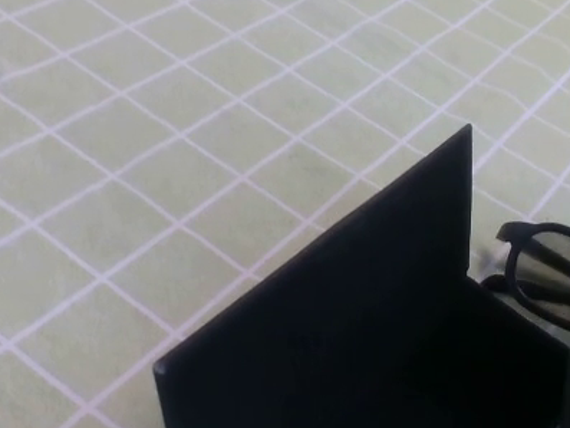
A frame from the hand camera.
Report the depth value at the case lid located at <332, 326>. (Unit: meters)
0.284 m.
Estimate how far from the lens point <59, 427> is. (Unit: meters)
0.305 m.
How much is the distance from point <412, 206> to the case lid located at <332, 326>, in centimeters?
5.2 cm.
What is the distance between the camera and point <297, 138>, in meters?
0.468 m.
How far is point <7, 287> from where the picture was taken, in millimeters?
346 mm.
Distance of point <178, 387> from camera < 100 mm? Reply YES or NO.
NO.
